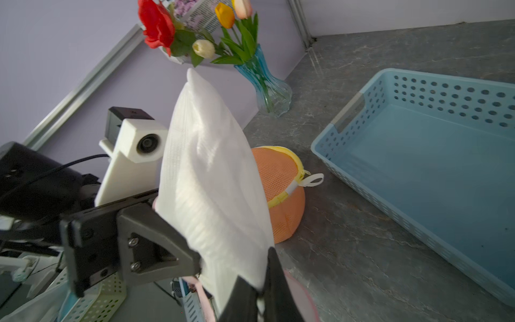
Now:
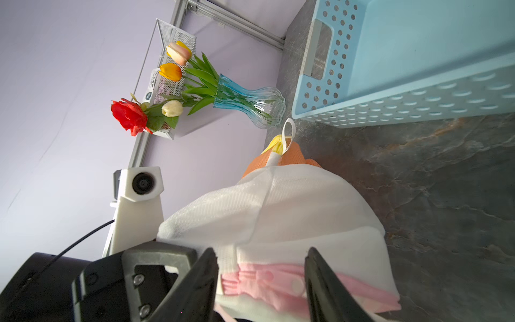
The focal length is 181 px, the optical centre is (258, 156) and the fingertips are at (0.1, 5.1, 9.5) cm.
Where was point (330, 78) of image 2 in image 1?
[344, 136]
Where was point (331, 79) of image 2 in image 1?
[343, 137]
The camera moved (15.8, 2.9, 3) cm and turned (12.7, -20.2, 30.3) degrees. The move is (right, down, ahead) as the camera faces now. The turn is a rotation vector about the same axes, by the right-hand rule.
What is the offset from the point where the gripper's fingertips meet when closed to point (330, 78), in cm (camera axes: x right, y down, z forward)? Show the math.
In image 1: (344, 136)
Lens distortion: small
Corrected for the turn = (344, 136) rotated by (-12.7, 20.2, -30.3) degrees = (416, 106)
Disparity in x = 416 - 330 = 86 px
Pixels from centre = 416 - 258 = 158 px
Depth = (focal length * move right - pixels from centre * move ahead) / disparity = (181 * 15.8 - 158 * 3) / 86 = (2859.8 - 474) / 86 = 2385.8 / 86 = 27.7 cm
Right of the camera: about 11.1 cm
Down from the camera: about -11.2 cm
From the fingertips = (right, down, depth) - fingertips = (11.1, -11.2, 27.7) - (0.1, 5.1, 9.5) = (11.0, -16.3, 18.2) cm
Between the fingers? no
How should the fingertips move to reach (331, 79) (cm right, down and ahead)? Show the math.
In image 1: (343, 137)
Lens distortion: small
Corrected for the turn = (343, 137) rotated by (-12.7, 20.2, -30.3) degrees = (415, 107)
Disparity in x = 415 - 331 = 84 px
Pixels from centre = 415 - 258 = 157 px
Depth = (focal length * move right - pixels from centre * move ahead) / disparity = (181 * 15.8 - 157 * 3) / 84 = (2859.8 - 471) / 84 = 2388.8 / 84 = 28.4 cm
Right of the camera: about 11.4 cm
Down from the camera: about -11.3 cm
From the fingertips = (right, down, depth) - fingertips = (11.4, -11.3, 28.4) - (0.1, 5.1, 9.5) = (11.3, -16.4, 18.9) cm
Between the fingers? no
